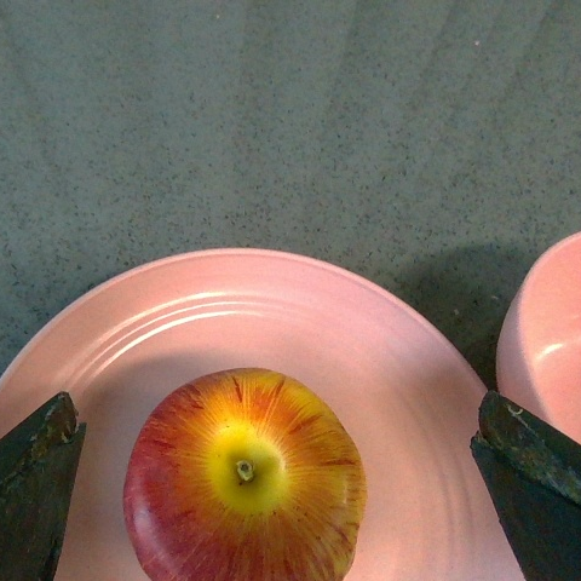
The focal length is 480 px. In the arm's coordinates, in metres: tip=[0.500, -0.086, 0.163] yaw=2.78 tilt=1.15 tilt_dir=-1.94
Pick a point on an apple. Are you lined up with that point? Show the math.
Apple: pixel (245, 487)
Spot straight below the gripper: (251, 451)
Offset right in the image ≈ -0.002 m
Offset up in the image ≈ -0.009 m
Image right, in the arm's axes = (cos(yaw), sin(yaw)) = (cos(2.78), sin(2.78)) = (-0.935, 0.354)
Image up, in the arm's axes = (-sin(yaw), cos(yaw)) = (-0.354, -0.935)
Move = offset right * image right + offset up * image up = -0.002 * (-0.935, 0.354) + (-0.009) * (-0.354, -0.935) = (0.005, 0.008) m
New position = tip + move = (0.500, -0.086) + (0.005, 0.008) = (0.505, -0.078) m
Length of the move = sqrt(0.005^2 + 0.008^2) = 0.009 m
Lined up (within 0.02 m)? 0.009 < 0.02, so yes
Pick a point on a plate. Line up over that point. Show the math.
Plate: pixel (183, 317)
Spot straight below the gripper: (251, 451)
Offset right in the image ≈ -0.024 m
Offset up in the image ≈ 0.074 m
Image right, in the arm's axes = (cos(yaw), sin(yaw)) = (cos(2.78), sin(2.78)) = (-0.935, 0.354)
Image up, in the arm's axes = (-sin(yaw), cos(yaw)) = (-0.354, -0.935)
Move = offset right * image right + offset up * image up = -0.024 * (-0.935, 0.354) + 0.074 * (-0.354, -0.935) = (-0.004, -0.078) m
New position = tip + move = (0.500, -0.086) + (-0.004, -0.078) = (0.496, -0.164) m
Length of the move = sqrt((-0.004)^2 + (-0.078)^2) = 0.078 m
Lined up before the move (within 0.02 m)? 0.078 >= 0.02, so no
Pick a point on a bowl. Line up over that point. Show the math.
Bowl: pixel (554, 345)
Spot straight below the gripper: (251, 451)
Offset right in the image ≈ 0.147 m
Offset up in the image ≈ 0.070 m
Image right, in the arm's axes = (cos(yaw), sin(yaw)) = (cos(2.78), sin(2.78)) = (-0.935, 0.354)
Image up, in the arm's axes = (-sin(yaw), cos(yaw)) = (-0.354, -0.935)
Move = offset right * image right + offset up * image up = 0.147 * (-0.935, 0.354) + 0.070 * (-0.354, -0.935) = (-0.162, -0.013) m
New position = tip + move = (0.500, -0.086) + (-0.162, -0.013) = (0.338, -0.099) m
Length of the move = sqrt((-0.162)^2 + (-0.013)^2) = 0.163 m
Lined up before the move (within 0.02 m)? 0.163 >= 0.02, so no
